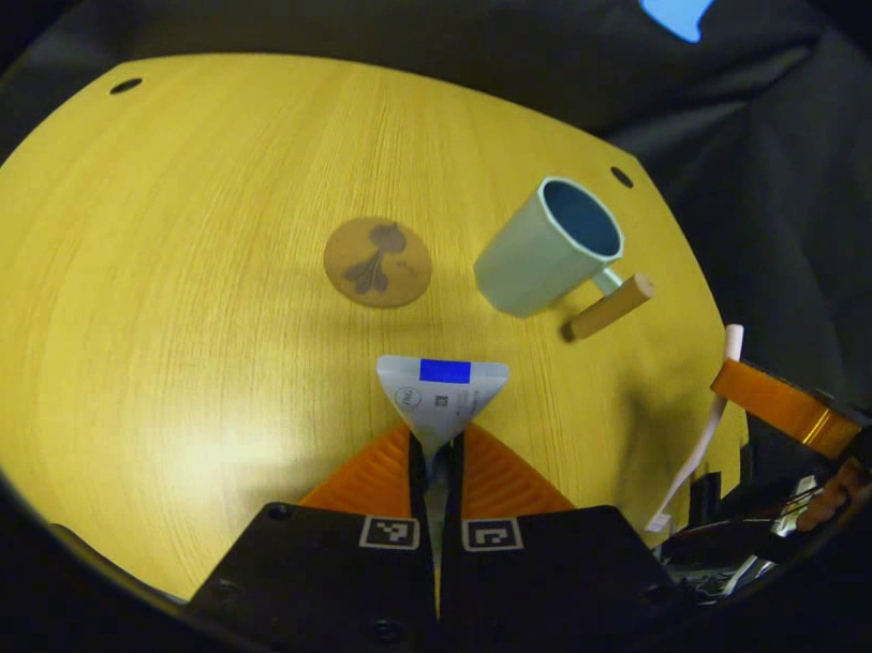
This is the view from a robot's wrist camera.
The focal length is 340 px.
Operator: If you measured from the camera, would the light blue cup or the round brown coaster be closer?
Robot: The light blue cup.
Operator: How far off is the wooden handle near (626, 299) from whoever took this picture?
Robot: Approx. 20.2 cm.
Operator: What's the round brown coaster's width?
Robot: Approx. 7.9 cm.
